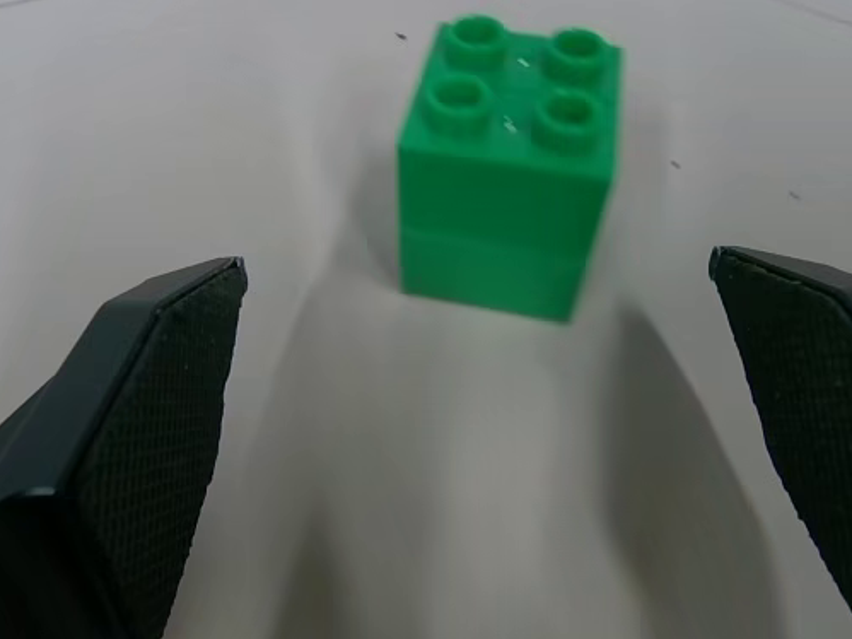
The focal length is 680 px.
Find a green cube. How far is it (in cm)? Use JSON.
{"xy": [513, 163], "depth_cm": 9.6}
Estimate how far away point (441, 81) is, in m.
0.102
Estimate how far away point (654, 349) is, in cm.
11.6
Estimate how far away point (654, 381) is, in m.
0.112
